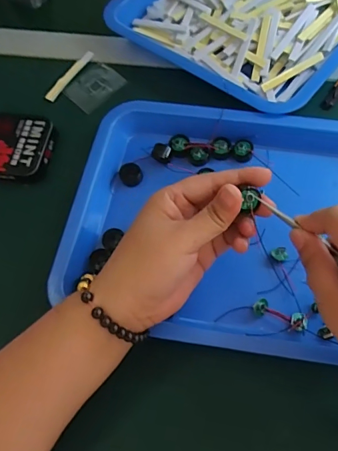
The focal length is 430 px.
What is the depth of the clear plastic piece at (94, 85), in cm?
47.2
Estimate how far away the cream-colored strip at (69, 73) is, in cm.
47.8
